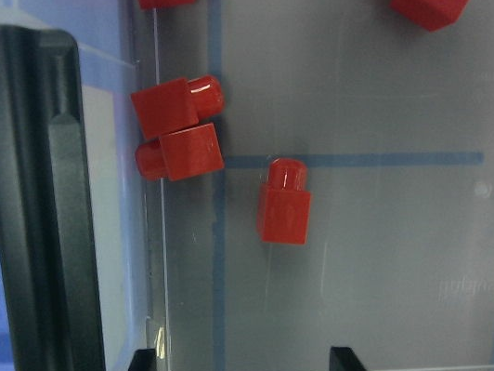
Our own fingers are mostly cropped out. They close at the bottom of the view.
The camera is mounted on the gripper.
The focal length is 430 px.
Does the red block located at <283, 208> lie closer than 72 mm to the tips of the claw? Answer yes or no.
No
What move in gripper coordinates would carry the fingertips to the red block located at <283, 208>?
38 mm right, 46 mm up and 139 mm forward
